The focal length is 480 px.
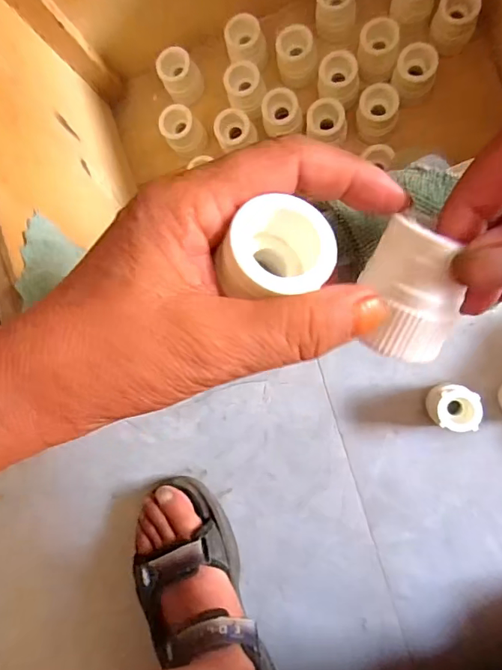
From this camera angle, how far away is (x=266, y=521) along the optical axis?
486 mm

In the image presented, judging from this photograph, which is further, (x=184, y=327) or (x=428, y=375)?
(x=428, y=375)

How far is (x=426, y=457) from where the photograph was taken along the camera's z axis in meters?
0.457

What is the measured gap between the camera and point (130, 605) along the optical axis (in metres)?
0.509

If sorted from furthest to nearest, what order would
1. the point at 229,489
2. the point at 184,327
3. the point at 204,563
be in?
1. the point at 229,489
2. the point at 204,563
3. the point at 184,327

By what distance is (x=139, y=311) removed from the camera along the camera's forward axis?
0.131 m

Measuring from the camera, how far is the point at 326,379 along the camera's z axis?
476 mm

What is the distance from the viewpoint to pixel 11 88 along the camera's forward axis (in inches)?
12.58

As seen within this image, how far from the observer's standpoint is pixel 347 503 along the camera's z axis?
0.473 metres

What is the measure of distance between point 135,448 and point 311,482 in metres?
0.191

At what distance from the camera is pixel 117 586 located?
51.4 centimetres

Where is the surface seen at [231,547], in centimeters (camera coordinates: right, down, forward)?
(-2.0, 21.6, 48.9)

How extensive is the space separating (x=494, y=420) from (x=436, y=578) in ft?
0.518

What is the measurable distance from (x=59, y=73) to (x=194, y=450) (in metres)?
0.372

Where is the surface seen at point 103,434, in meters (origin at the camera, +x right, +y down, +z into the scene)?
(-0.160, 0.108, 0.523)

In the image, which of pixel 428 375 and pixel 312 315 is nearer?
pixel 312 315

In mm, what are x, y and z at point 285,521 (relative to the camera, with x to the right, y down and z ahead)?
(35, 187, 482)

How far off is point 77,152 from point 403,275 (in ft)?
1.068

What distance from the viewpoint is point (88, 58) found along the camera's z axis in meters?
0.442

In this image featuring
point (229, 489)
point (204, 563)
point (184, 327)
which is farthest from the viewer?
point (229, 489)

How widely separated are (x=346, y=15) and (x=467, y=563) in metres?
0.523

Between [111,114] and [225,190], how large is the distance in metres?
0.435
